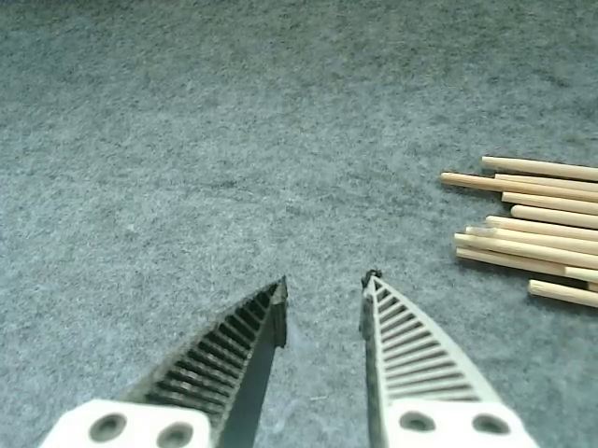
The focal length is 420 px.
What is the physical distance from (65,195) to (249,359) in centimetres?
20.2

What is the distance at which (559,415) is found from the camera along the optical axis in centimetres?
14.7

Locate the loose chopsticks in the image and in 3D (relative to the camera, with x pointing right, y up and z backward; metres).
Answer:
[532, 234], at (0.096, -0.005, -0.174)

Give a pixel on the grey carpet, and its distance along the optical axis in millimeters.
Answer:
(187, 140), 252 millimeters

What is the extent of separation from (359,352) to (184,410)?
0.106m

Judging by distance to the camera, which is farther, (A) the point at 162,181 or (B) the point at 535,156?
(A) the point at 162,181

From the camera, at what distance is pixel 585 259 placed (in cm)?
16.3

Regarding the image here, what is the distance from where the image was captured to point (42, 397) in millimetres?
188

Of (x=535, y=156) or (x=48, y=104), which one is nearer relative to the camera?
(x=535, y=156)

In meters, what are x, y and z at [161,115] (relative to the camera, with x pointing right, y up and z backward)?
(-0.087, 0.068, -0.267)

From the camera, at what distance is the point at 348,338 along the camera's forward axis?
17.5 cm

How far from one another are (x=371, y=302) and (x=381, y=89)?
168mm

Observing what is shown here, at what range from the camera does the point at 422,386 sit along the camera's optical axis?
0.078m

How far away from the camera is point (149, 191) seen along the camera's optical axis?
9.34 inches

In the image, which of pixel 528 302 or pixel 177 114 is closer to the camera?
pixel 528 302

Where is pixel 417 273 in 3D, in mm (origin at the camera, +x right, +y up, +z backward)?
(51, -22, -183)

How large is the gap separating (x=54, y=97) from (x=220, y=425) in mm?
300

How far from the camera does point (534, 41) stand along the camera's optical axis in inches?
9.31

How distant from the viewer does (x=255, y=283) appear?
0.196m
